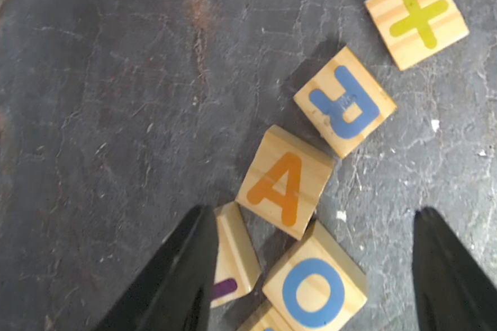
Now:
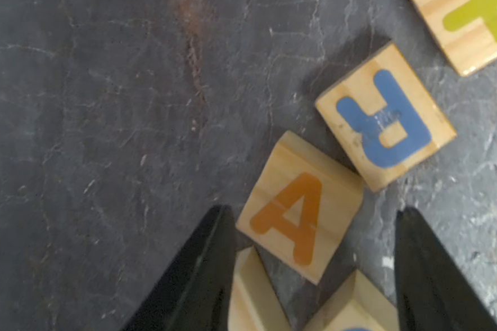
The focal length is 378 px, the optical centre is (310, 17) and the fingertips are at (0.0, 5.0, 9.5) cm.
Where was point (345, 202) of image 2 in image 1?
[319, 172]
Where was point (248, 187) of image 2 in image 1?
[238, 156]
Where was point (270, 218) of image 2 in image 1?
[262, 190]
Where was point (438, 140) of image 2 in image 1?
[384, 113]
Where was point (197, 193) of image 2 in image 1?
[192, 156]
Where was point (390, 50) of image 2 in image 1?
[345, 53]
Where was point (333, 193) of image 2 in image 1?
[310, 166]
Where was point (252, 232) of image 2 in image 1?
[248, 204]
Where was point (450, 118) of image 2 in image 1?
[393, 100]
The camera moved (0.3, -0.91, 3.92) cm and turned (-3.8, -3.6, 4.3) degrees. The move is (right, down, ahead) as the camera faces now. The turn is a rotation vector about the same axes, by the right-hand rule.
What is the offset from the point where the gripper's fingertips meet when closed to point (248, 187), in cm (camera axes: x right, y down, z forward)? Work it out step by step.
Same point in image 1: (238, 156)
Lens distortion: small
Corrected for the turn = (238, 156) rotated by (3.8, 3.6, -4.3) degrees = (273, 131)
Shift in y = 131 - 187 = -56 px
Pixels from centre = 131 - 17 = 114 px
Depth = (focal length × move down - pixels from centre × move ahead) / shift = (378 × (-0.91) - 114 × 3.92) / (-56) = (-343.98 - 446.88) / (-56) = -790.86 / (-56) = 14.1 cm
Right of the camera ≈ -2.3 cm
Down from the camera ≈ 5.9 cm
From the fingertips = (right, down, depth) - fingertips = (-2.3, 5.9, 14.1) - (0.0, 5.0, 9.5) = (-2.3, 0.9, 4.6) cm
Would closing now pinch that exact spot? no
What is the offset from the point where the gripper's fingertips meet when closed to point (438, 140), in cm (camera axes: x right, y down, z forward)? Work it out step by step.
Same point in image 1: (384, 113)
Lens distortion: small
Corrected for the turn = (384, 113) rotated by (3.8, 3.6, -4.3) degrees = (414, 81)
Shift in y = 81 - 140 = -59 px
Pixels from centre = 81 - 17 = 64 px
Depth = (focal length × move down - pixels from centre × move ahead) / shift = (378 × (-0.91) - 64 × 3.92) / (-59) = (-343.98 - 250.88) / (-59) = -594.86 / (-59) = 10.1 cm
Right of the camera ≈ 3.4 cm
Down from the camera ≈ 3.1 cm
From the fingertips = (right, down, depth) - fingertips = (3.4, 3.1, 10.1) - (0.0, 5.0, 9.5) = (3.4, -1.9, 0.6) cm
Would closing now pinch that exact spot? maybe
